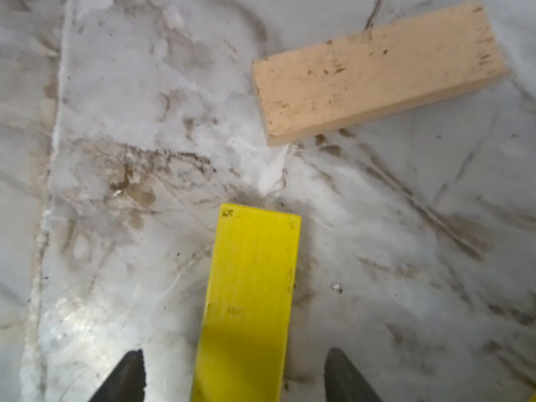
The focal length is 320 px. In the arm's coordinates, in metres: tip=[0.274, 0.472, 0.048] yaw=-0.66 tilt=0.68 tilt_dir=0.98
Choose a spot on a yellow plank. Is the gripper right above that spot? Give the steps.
Yellow plank: at (248, 321)
Spot straight below the gripper: (239, 357)
Gap right in the image ≈ 0.003 m
Gap up in the image ≈ 0.011 m
Image right, in the arm's axes = (cos(yaw), sin(yaw)) = (cos(-0.66), sin(-0.66)) = (0.790, -0.613)
Image up, in the arm's axes = (-sin(yaw), cos(yaw)) = (0.613, 0.790)
Move = gap right * image right + gap up * image up = 0.003 * (0.790, -0.613) + 0.011 * (0.613, 0.790) = (0.009, 0.007) m
Goal = tip + move = (0.274, 0.472) + (0.009, 0.007) = (0.283, 0.479) m
Distance to move = sqrt(0.009^2 + 0.007^2) = 0.011 m
Lined up (within 0.02 m)? 0.011 < 0.02, so yes
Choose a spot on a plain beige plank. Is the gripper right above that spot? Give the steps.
Plain beige plank: at (378, 73)
Spot straight below the gripper: (239, 357)
Gap right in the image ≈ 0.051 m
Gap up in the image ≈ 0.093 m
Image right, in the arm's axes = (cos(yaw), sin(yaw)) = (cos(-0.66), sin(-0.66)) = (0.790, -0.613)
Image up, in the arm's axes = (-sin(yaw), cos(yaw)) = (0.613, 0.790)
Move = gap right * image right + gap up * image up = 0.051 * (0.790, -0.613) + 0.093 * (0.613, 0.790) = (0.097, 0.042) m
Goal = tip + move = (0.274, 0.472) + (0.097, 0.042) = (0.371, 0.514) m
Distance to move = sqrt(0.097^2 + 0.042^2) = 0.106 m
Lined up (within 0.02 m)? 0.106 >= 0.02, so no
